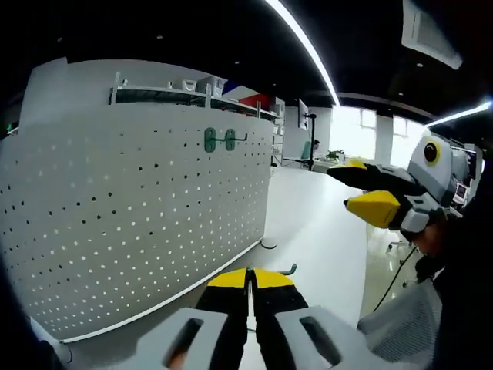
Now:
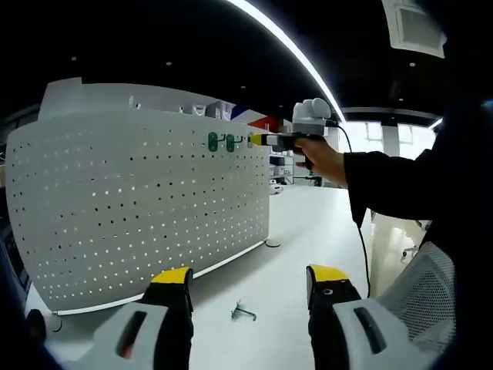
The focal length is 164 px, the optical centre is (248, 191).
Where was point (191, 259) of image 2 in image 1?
[187, 273]
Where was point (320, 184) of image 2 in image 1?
[310, 168]
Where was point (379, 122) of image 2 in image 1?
[374, 111]
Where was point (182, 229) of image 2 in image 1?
[175, 246]
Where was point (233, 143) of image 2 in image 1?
[234, 141]
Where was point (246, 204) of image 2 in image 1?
[244, 207]
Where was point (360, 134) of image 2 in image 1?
[353, 119]
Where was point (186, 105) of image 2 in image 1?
[176, 80]
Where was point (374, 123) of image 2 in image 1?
[369, 111]
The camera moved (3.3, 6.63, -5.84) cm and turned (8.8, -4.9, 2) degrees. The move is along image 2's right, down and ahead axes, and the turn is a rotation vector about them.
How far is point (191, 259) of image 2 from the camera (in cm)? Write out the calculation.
Match in image 1: (187, 273)
Lens distortion: too large to triangulate
Depth ≈ 33.5 cm
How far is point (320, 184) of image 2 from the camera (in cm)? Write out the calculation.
Match in image 1: (310, 168)
Lens distortion: too large to triangulate
Depth ≈ 211.8 cm
